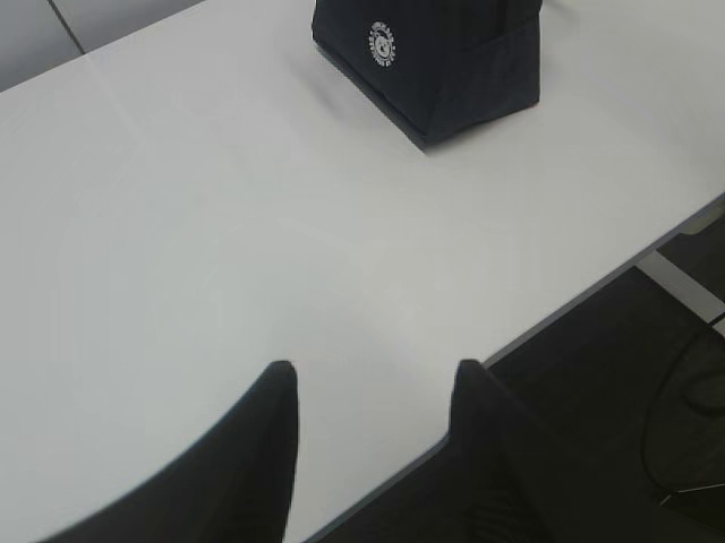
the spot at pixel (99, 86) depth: 576 mm
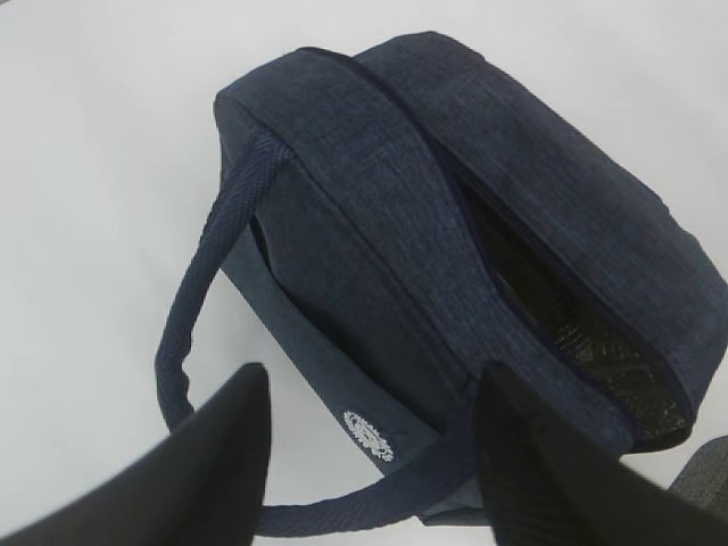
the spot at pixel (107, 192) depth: 361 mm
